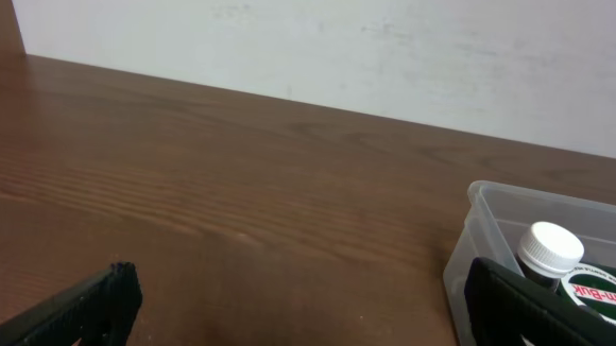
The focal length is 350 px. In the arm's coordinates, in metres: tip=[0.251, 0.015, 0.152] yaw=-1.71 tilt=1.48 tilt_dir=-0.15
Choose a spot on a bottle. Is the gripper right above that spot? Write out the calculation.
Bottle: pixel (550, 252)
Where the gripper would land: below the picture
Gap right in the picture ≈ 0.159 m
Gap up in the picture ≈ 0.078 m
Picture right, in the arm's axes = (cos(yaw), sin(yaw)) = (cos(-1.71), sin(-1.71)) = (-0.139, -0.990)
Picture up, in the arm's axes = (-sin(yaw), cos(yaw)) = (0.990, -0.139)
Move = gap right * picture right + gap up * picture up = 0.159 * (-0.139, -0.990) + 0.078 * (0.990, -0.139) = (0.055, -0.168) m
Goal = tip + move = (0.251, 0.015) + (0.055, -0.168) = (0.306, -0.153) m
Length of the move = sqrt(0.055^2 + (-0.168)^2) = 0.177 m
Lined up (within 0.02 m)? 0.177 >= 0.02, so no
